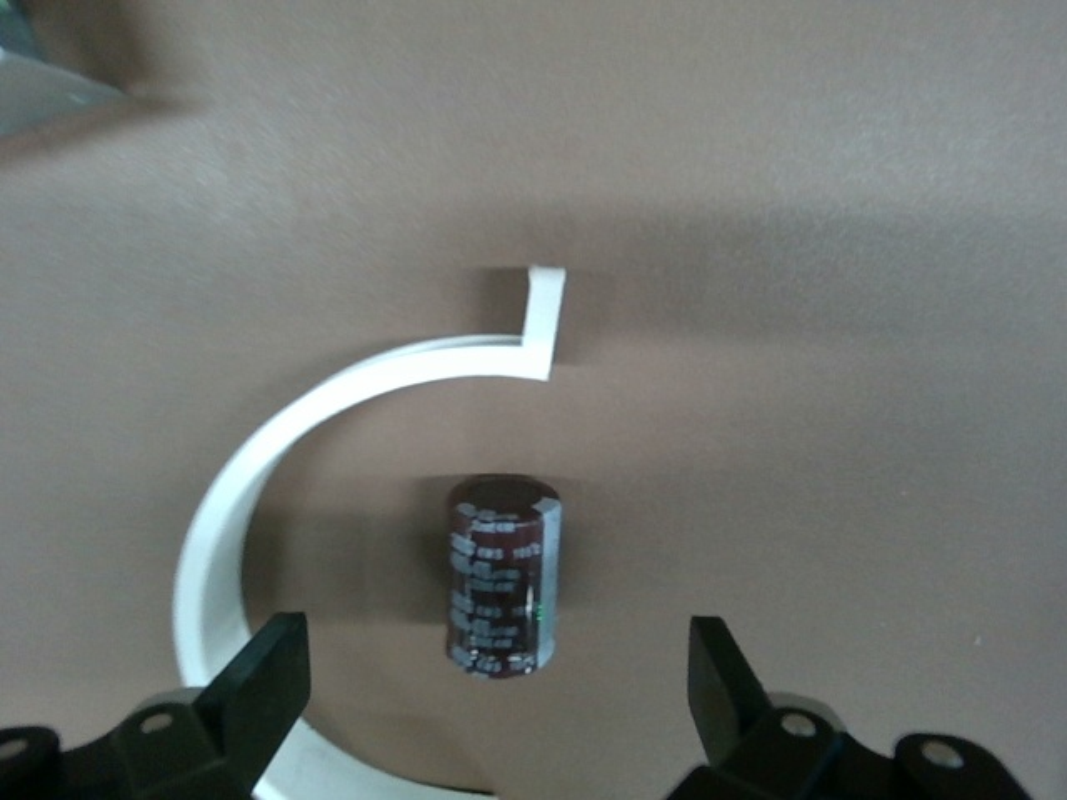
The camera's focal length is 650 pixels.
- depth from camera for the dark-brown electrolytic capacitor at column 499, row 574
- 16.0 centimeters.
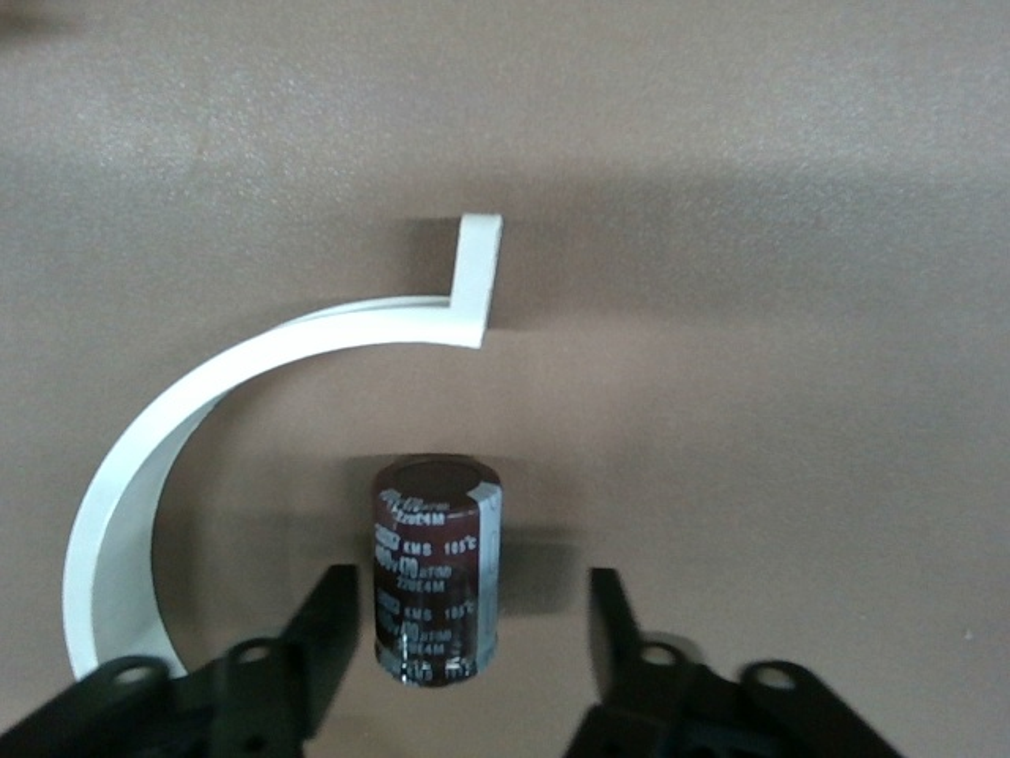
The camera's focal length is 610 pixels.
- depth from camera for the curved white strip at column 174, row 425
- 12.4 centimeters.
